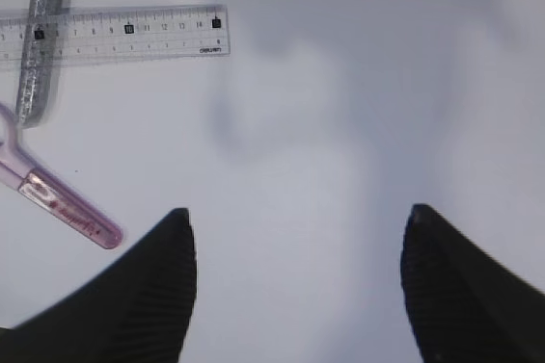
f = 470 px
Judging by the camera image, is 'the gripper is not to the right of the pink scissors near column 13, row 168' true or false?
false

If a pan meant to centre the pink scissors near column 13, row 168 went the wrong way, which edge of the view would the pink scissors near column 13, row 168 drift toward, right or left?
left

